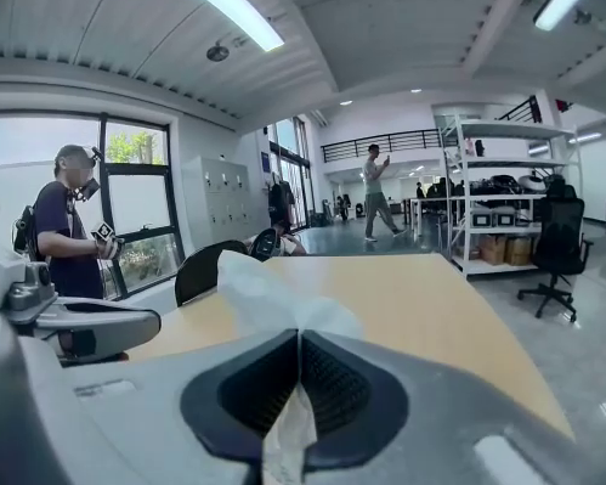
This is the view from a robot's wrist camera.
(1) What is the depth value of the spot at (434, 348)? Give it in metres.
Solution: 0.295 metres
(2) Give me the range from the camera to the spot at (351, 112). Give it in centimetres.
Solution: 387.7 centimetres
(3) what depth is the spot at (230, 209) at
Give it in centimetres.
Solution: 220.3 centimetres
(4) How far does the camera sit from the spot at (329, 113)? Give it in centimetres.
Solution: 413.5 centimetres
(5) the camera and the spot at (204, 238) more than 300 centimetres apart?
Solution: no
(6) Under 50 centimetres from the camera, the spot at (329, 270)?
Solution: no
